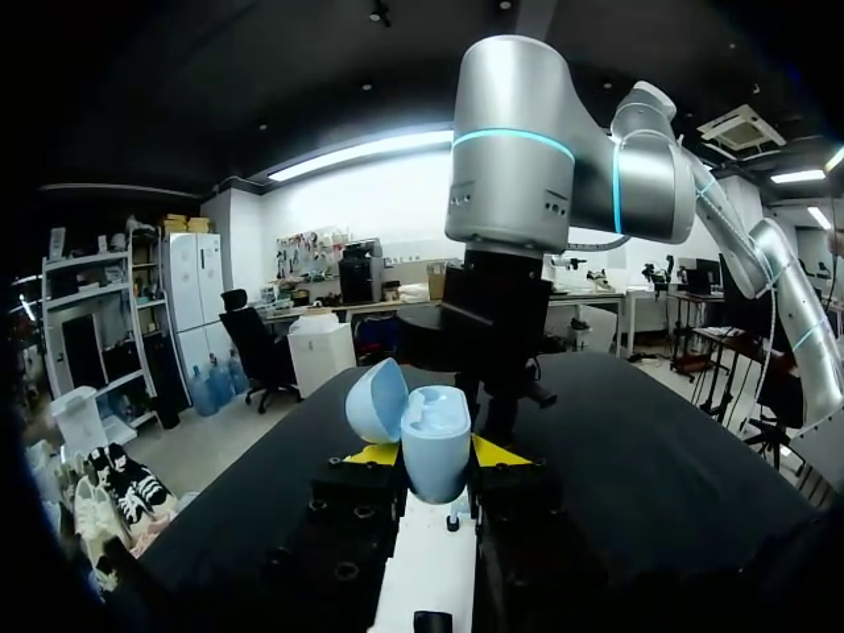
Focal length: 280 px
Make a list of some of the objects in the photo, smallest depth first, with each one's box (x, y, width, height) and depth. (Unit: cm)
white storage bin: [287, 315, 69, 83]; 206.1 cm
black office chair: [220, 290, 81, 124]; 206.6 cm
blue water bottle: [208, 353, 25, 54]; 209.5 cm
blue water bottle: [228, 349, 20, 45]; 239.3 cm

